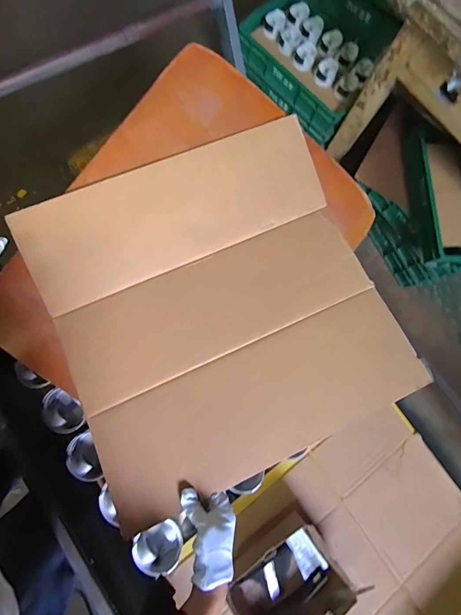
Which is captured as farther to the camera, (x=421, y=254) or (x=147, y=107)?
(x=421, y=254)

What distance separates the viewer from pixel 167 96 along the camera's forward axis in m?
0.591

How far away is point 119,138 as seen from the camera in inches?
23.02

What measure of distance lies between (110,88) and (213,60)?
1210 millimetres

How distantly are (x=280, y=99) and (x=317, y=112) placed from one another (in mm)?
146

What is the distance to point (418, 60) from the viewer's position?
2.762 feet

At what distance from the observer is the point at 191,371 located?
604 millimetres

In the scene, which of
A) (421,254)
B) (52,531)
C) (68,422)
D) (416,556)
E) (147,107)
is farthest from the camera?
(421,254)

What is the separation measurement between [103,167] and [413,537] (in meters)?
1.024

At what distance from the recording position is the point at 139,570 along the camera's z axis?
25.46 inches

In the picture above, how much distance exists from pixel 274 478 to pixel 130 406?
388 mm

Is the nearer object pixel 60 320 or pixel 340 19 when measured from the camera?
pixel 60 320

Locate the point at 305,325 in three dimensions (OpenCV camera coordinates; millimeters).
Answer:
(138, 32, 625)

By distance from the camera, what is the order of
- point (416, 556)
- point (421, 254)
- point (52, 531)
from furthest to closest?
point (421, 254), point (416, 556), point (52, 531)

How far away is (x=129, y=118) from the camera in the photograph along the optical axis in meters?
0.586

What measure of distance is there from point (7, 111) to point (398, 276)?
184.4cm

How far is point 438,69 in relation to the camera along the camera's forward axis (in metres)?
0.823

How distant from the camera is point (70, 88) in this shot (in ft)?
4.811

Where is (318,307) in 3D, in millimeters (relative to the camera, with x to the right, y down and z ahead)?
(165, -1, 635)

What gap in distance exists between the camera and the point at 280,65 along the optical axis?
1.141m

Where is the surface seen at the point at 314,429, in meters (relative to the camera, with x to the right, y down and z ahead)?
(0.140, 0.204, 0.582)

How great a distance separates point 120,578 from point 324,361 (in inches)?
21.07
